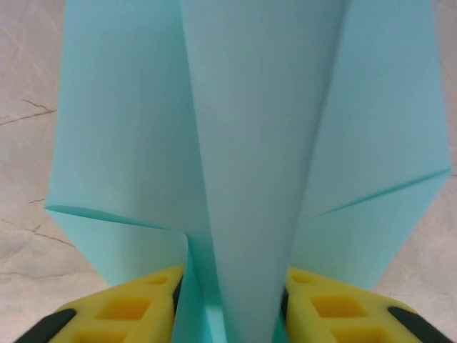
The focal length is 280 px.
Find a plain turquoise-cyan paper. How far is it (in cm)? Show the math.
Position in the image: (245, 139)
Endpoints: (52, 171), (448, 171)
Size in the image = 448 − 52 = 396 px
True size ≈ 11.7 cm
Depth = focal length × true size ÷ size in the image = 280 × 11.7 ÷ 396 = 8.3 cm
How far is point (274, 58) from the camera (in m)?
0.074
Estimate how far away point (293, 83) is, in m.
0.075
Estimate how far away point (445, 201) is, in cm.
8.3
